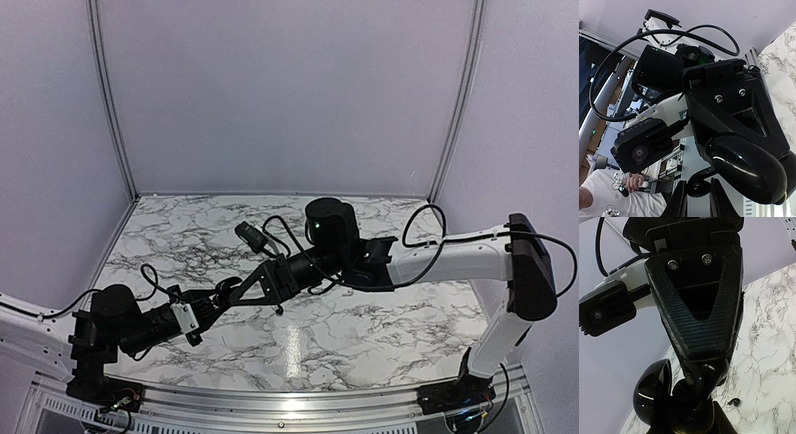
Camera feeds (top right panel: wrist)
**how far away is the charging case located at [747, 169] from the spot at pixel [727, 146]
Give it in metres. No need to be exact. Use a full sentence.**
The distance of the spot at pixel [727, 146] from the charging case located at [747, 169] is about 0.02 metres.

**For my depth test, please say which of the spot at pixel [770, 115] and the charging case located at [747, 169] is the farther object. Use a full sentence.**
Of the spot at pixel [770, 115] and the charging case located at [747, 169], the camera is farther from the spot at pixel [770, 115].

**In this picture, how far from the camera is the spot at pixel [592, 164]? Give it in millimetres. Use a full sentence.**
Measured from the camera, the spot at pixel [592, 164] is 2720 millimetres away.

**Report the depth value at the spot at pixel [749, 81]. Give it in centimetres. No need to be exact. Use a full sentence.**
The spot at pixel [749, 81] is at a depth of 13 centimetres.

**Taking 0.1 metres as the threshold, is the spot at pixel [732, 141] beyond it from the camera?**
no

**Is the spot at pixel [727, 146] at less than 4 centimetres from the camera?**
no

